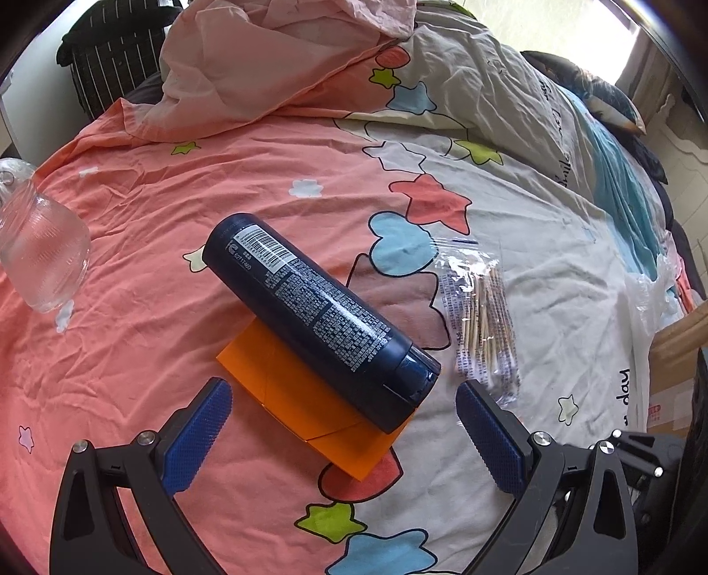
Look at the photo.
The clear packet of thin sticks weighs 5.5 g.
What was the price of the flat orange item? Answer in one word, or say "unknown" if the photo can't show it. Unknown
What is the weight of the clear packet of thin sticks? It weighs 5.5 g.
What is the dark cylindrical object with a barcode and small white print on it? It is a dark blue bottle with a cap.
delta depth the point at (110,303) vs the orange box at (310,403) in cm? Roughly 2.5cm.
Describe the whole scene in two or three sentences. A dark blue bottle rests on a flat orange item on top of pink and white bedding printed with stars and other colourful shapes. A clear plastic packet of thin sticks lies to the right, and a clear container stands at the left edge. Two dark gripper fingers with blue pads reach in from the bottom.
